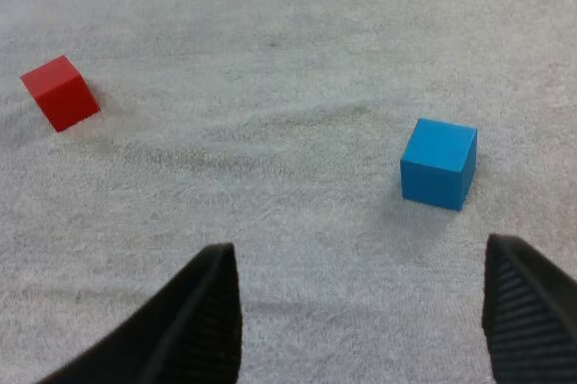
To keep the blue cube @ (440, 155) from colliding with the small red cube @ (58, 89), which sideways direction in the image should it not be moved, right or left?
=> left
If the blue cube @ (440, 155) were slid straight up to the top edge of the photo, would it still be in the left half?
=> no
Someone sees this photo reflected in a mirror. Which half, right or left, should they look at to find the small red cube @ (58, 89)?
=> right
